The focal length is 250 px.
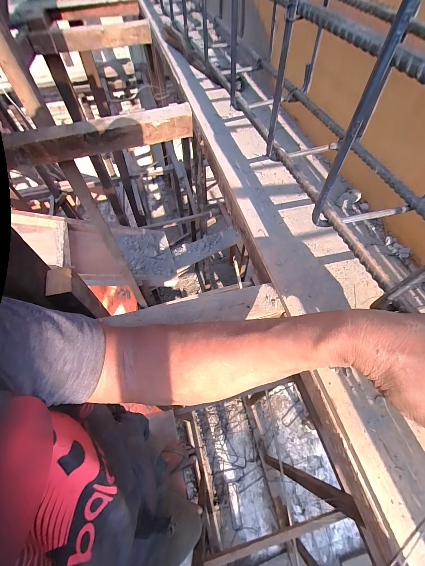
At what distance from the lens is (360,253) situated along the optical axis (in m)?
0.252

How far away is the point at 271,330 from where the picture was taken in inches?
8.31

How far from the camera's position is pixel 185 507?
716mm

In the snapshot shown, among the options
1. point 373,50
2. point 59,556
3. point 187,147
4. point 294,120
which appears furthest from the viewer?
point 187,147

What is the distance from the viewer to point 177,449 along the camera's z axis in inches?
44.12

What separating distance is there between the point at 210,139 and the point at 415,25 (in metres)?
0.366

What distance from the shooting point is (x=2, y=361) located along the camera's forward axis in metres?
0.200

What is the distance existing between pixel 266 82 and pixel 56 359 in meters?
0.712

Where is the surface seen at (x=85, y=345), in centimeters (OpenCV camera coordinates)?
(-12.1, 6.0, 23.7)

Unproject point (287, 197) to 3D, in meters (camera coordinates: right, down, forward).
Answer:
(0.132, -0.151, 0.437)

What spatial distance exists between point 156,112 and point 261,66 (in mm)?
266

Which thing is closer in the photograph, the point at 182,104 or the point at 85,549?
the point at 85,549

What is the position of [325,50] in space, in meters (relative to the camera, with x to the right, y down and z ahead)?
(0.179, -0.369, 0.394)

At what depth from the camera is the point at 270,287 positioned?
361 millimetres

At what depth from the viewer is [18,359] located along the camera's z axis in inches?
8.07

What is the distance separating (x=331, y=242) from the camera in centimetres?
38.4

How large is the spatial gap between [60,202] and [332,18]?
2.572 meters

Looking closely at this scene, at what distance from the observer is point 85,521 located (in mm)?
265

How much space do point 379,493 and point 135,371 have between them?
0.263 meters

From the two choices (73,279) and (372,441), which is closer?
(372,441)

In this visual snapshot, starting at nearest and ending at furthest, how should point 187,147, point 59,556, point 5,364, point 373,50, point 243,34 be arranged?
point 373,50 → point 5,364 → point 59,556 → point 243,34 → point 187,147

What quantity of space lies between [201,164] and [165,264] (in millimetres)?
763
